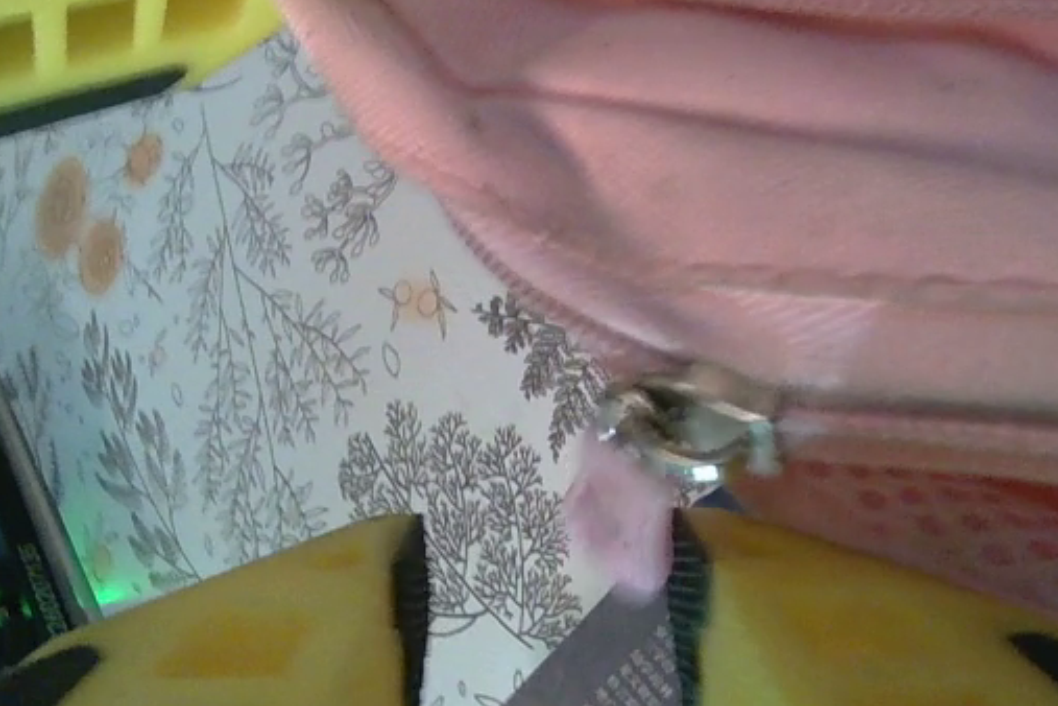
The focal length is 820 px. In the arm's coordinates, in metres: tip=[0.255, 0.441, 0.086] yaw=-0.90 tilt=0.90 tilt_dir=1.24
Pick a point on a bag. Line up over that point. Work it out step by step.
Bag: pixel (839, 176)
Where the gripper would land: (755, 518)
Gap right in the image ≈ 0.038 m
Gap up in the image ≈ 0.036 m
Image right, in the arm's axes = (cos(yaw), sin(yaw)) = (cos(-0.90), sin(-0.90)) = (0.622, -0.783)
Image up, in the arm's axes = (-sin(yaw), cos(yaw)) = (0.783, 0.622)
Move = gap right * image right + gap up * image up = 0.038 * (0.622, -0.783) + 0.036 * (0.783, 0.622) = (0.052, -0.007) m
Target = tip + move = (0.255, 0.441) + (0.052, -0.007) = (0.307, 0.434) m
Length of the move = sqrt(0.052^2 + (-0.007)^2) = 0.052 m
Lined up before the move (within 0.02 m)? 0.052 >= 0.02, so no
